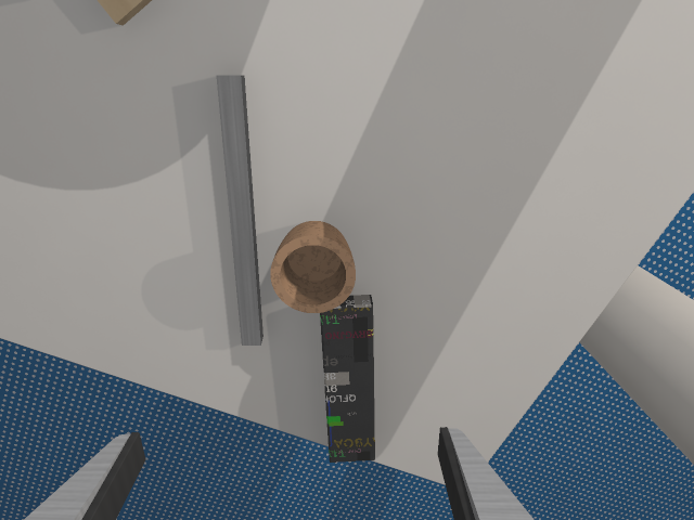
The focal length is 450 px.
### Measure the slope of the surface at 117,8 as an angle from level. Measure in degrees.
0

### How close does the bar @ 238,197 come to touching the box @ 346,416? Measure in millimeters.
25

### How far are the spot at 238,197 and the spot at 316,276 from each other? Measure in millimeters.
45

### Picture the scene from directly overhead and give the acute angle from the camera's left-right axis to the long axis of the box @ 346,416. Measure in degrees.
88

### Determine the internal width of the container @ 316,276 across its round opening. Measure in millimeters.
24

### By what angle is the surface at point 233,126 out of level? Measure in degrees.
0

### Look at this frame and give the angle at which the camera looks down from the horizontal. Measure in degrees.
68

